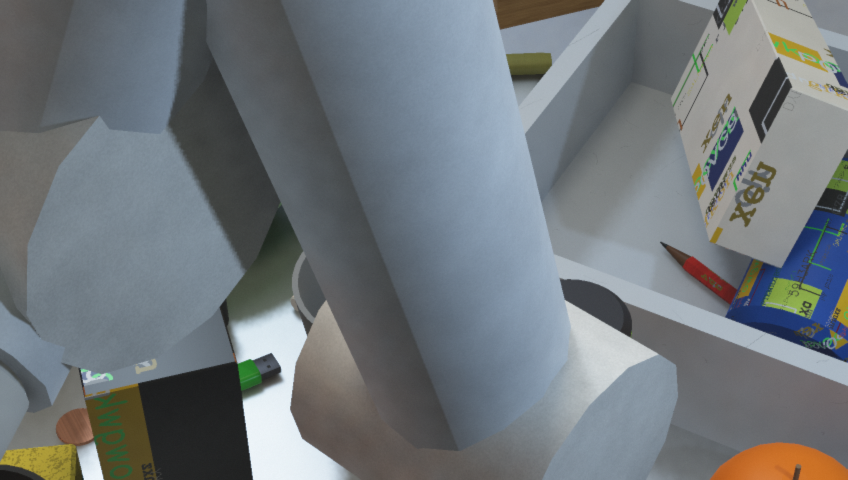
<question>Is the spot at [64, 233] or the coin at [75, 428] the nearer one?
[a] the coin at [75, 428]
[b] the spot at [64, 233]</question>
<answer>[b] the spot at [64, 233]</answer>
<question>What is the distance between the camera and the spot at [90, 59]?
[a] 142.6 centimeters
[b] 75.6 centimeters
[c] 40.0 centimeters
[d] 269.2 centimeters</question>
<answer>[c] 40.0 centimeters</answer>
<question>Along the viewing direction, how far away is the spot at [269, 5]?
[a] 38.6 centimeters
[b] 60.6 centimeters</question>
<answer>[a] 38.6 centimeters</answer>
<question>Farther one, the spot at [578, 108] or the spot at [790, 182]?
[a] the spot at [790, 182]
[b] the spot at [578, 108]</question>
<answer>[b] the spot at [578, 108]</answer>
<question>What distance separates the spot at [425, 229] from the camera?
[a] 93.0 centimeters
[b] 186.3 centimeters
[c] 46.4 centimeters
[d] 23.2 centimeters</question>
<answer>[c] 46.4 centimeters</answer>
